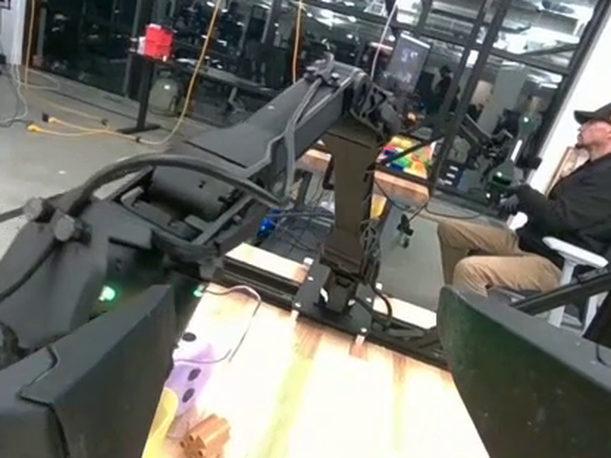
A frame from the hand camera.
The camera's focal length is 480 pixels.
Question: Depth estimate for the point at 24,159, please. In feet, please. Return JSON.
Answer: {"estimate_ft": 10.6}

Question: How far back from the lens is the point at 260,444? In feet, please. Return JSON.
Answer: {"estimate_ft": 1.6}

Question: Depth check: is the point at 497,119 in front of the point at 344,382 from the camera's point of view? Return JSON.
Answer: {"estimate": false}

